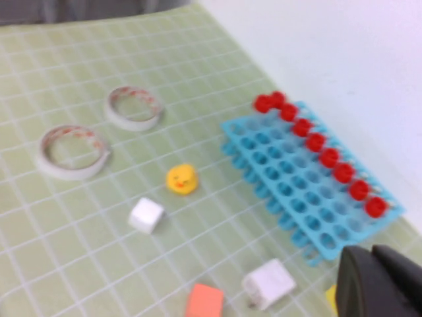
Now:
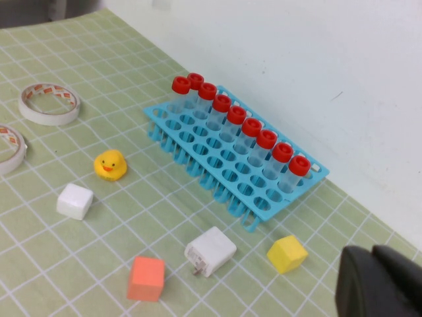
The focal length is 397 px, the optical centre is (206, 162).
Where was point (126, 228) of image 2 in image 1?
[190, 248]
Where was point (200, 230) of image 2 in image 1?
[260, 258]
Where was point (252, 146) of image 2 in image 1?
[326, 175]
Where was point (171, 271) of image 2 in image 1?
[227, 300]
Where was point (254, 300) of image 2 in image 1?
out of view
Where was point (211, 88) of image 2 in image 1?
[292, 110]
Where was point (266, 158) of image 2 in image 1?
[340, 191]
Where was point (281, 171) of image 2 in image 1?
[354, 206]
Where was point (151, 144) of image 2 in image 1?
[223, 159]
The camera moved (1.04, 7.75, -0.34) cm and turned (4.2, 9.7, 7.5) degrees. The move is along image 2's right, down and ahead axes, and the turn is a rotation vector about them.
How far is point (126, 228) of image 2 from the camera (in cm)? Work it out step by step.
In image 1: (190, 248)
Lens distortion: small
With the camera's turn undone = (190, 248) rotated by (-4.2, -9.7, -7.5) degrees = (135, 287)
Parallax in y = 287 - 228 = 59 px
Pixels from centre = 287 - 162 = 125 px
Depth = (focal length * move down - pixels from centre * move ahead) / parallax = (397 * 7.75 - 125 * (-0.34)) / 59 = (3076.75 - (-42.5)) / 59 = 3119.25 / 59 = 52.9 cm
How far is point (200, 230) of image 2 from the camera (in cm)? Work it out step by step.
In image 1: (260, 258)
Lens distortion: small
With the camera's turn undone = (260, 258) rotated by (-4.2, -9.7, -7.5) degrees = (207, 285)
Parallax in y = 285 - 230 = 55 px
Pixels from centre = 285 - 162 = 123 px
Depth = (focal length * move down - pixels from centre * move ahead) / parallax = (397 * 7.75 - 123 * (-0.34)) / 55 = (3076.75 - (-41.82)) / 55 = 3118.57 / 55 = 56.7 cm
